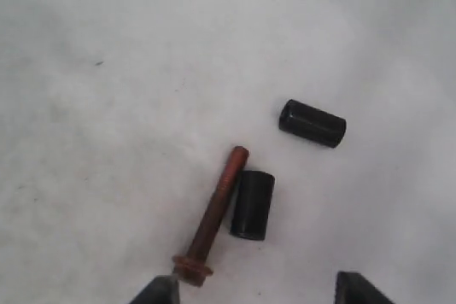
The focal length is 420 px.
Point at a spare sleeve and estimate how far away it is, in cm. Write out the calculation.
Location: (312, 124)
Edges: (281, 112), (344, 136)
Apparent span = sqrt((344 - 281)^2 + (136 - 112)^2) = 67 px
Actual span: about 3.5 cm
Distance = focal length * actual span / apparent span = 420 * 3.5 / 67 = 21.9 cm
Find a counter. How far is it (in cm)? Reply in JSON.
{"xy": [81, 128], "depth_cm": 18.3}
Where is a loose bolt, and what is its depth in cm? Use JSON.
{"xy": [213, 218], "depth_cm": 19.4}
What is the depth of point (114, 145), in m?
0.186
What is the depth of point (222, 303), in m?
0.193
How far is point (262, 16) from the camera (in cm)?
21.5
